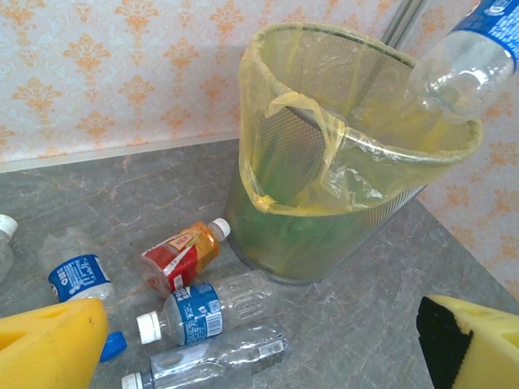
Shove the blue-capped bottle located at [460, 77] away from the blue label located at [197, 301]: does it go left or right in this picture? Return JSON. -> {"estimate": "right"}
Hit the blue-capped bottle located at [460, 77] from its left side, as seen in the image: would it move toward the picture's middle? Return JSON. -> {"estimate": "no"}
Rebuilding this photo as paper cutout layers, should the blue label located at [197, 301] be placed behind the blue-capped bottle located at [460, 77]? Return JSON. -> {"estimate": "yes"}
